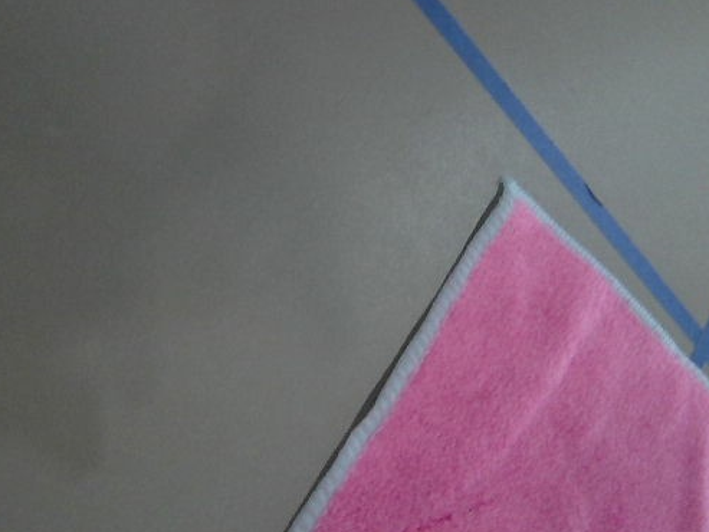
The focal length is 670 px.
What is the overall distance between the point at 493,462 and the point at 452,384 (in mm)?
34

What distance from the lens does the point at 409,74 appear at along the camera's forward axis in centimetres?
25.0

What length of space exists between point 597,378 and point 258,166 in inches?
6.68

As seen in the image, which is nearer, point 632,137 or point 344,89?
point 344,89

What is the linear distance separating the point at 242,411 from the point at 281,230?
2.36 inches

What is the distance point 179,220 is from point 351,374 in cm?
7.9

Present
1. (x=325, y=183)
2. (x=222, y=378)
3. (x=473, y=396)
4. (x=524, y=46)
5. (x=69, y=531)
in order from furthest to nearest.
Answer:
(x=524, y=46)
(x=473, y=396)
(x=325, y=183)
(x=222, y=378)
(x=69, y=531)

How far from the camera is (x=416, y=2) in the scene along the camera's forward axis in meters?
0.25

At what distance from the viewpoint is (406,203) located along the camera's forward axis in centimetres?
24.7

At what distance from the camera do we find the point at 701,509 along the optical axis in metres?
0.31

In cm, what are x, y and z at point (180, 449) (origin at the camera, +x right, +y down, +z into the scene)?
(-5.3, 5.6, 20.3)

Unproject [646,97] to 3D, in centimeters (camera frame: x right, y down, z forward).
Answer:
(13.6, -7.9, 31.4)

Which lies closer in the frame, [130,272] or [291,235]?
[130,272]

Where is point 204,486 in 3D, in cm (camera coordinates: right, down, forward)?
(-4.6, 6.8, 20.6)

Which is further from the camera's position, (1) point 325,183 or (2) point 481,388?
(2) point 481,388

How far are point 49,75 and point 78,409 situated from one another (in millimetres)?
97

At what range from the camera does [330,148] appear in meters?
0.23

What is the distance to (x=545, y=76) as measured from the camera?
0.28m

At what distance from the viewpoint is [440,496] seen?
9.54 inches

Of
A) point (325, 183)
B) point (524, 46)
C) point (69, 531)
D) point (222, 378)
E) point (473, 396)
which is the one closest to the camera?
point (69, 531)

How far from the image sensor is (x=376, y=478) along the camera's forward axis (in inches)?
9.12

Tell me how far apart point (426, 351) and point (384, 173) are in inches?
2.62

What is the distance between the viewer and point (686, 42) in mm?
331
